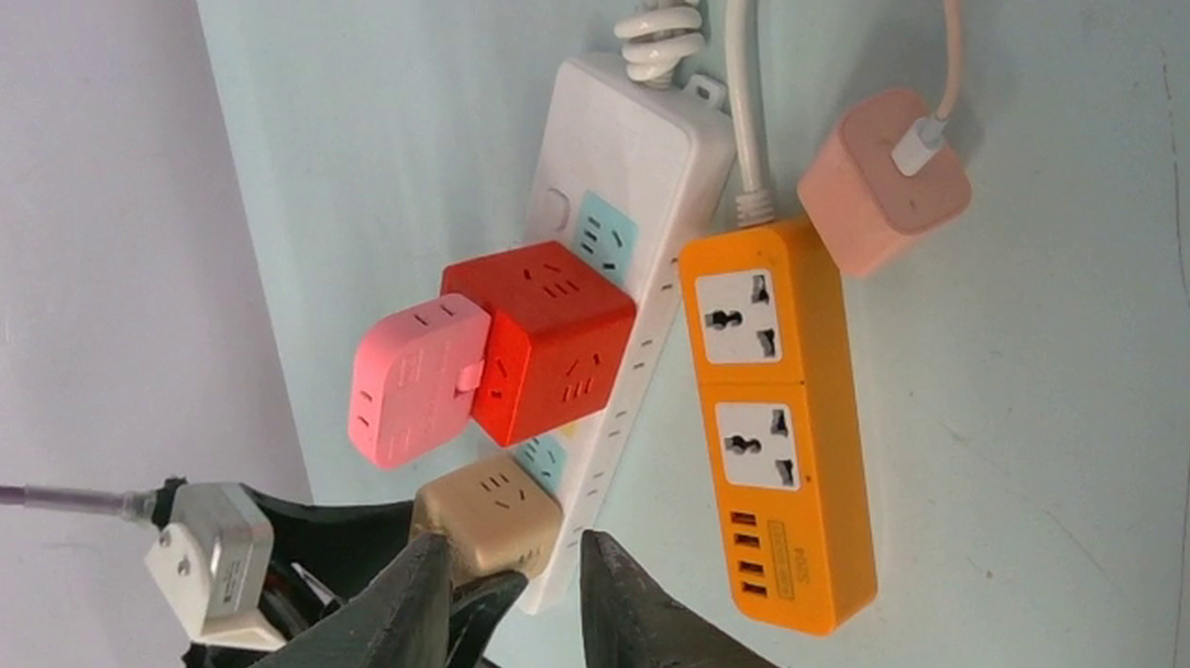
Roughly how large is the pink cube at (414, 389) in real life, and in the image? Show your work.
True size ≈ 6.6 cm
Edge pixels: (403, 464), (428, 302)
Size in the image = √((428 − 403)² + (464 − 302)²) = 164 px
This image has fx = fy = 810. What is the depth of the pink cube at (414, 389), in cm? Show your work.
Distance from the camera = focal length × true size / size in the image = 810 × 6.6 / 164 = 32.6 cm
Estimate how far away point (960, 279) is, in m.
0.261
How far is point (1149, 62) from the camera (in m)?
0.208
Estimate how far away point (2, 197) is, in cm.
65.7
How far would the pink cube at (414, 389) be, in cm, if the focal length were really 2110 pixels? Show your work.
Distance from the camera = focal length × true size / size in the image = 2110 × 6.6 / 164 = 84.9 cm
